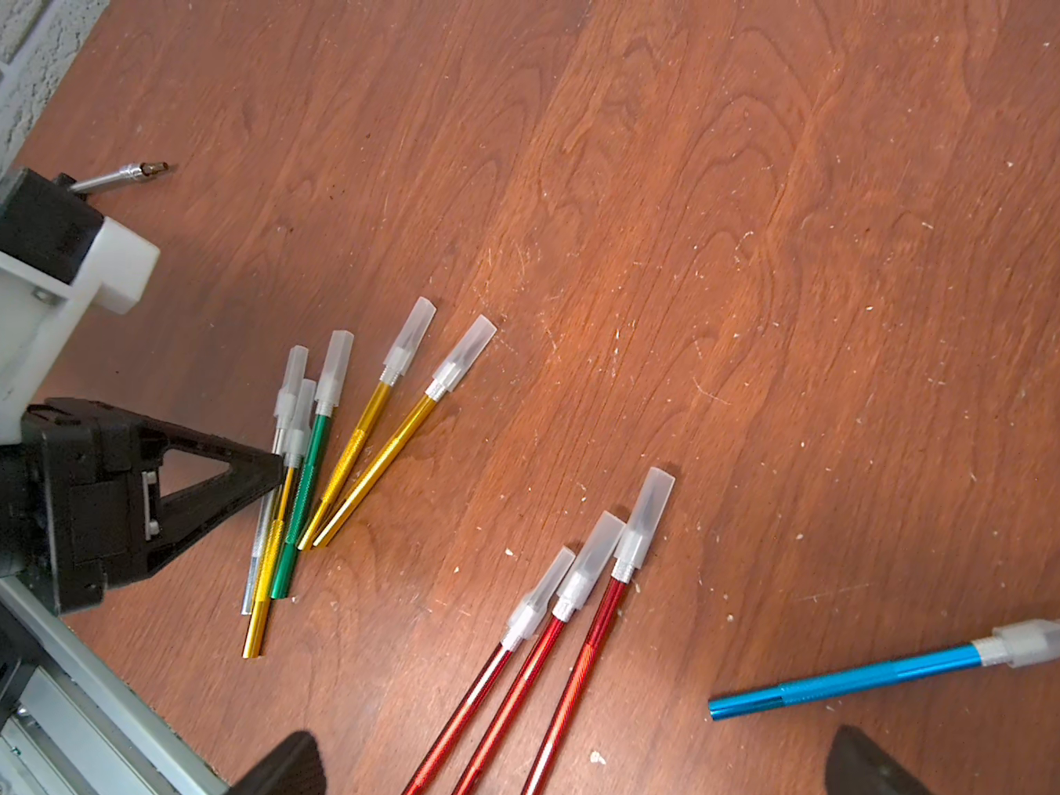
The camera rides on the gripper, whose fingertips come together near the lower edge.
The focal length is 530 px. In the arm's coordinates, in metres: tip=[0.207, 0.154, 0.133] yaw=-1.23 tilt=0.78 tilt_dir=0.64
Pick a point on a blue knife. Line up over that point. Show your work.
Blue knife: at (851, 679)
Spot straight below the gripper: (667, 684)
Gap right in the image ≈ 0.067 m
Gap up in the image ≈ 0.005 m
Image right, in the arm's axes = (cos(yaw), sin(yaw)) = (cos(-1.23), sin(-1.23)) = (0.334, -0.942)
Image up, in the arm's axes = (-sin(yaw), cos(yaw)) = (0.942, 0.334)
Move = gap right × image right + gap up × image up = 0.067 × (0.334, -0.942) + 0.005 × (0.942, 0.334) = (0.027, -0.061) m
Target = tip + move = (0.207, 0.154) + (0.027, -0.061) = (0.234, 0.093) m
Distance to move = √(0.027² + (-0.061)²) = 0.067 m
Lined up to begin with (within 0.02 m)? 0.067 ≥ 0.02, so no
